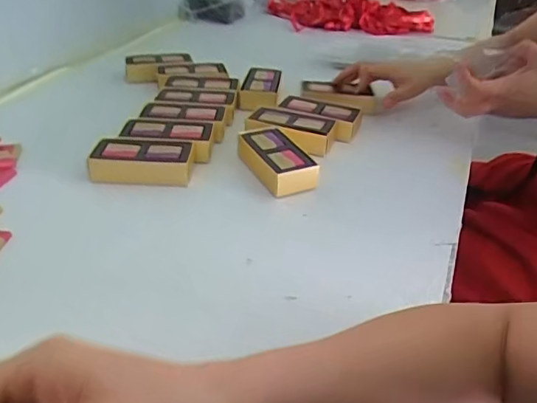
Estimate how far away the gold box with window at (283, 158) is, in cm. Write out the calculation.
Edges: (242, 131), (306, 191)
True span ≈ 10.6 cm
Apparent span = √((306 − 242)² + (191 − 131)²) = 88 px
Focal length ≈ 500 px
Depth = focal length × true span ÷ apparent span = 500 × 10.6 ÷ 88 = 60.2 cm
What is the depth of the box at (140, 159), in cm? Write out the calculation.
Edges: (86, 159), (193, 164)
True span ≈ 12.4 cm
Apparent span = √((193 − 86)² + (164 − 159)²) = 107 px
Depth = focal length × true span ÷ apparent span = 500 × 12.4 ÷ 107 = 57.9 cm
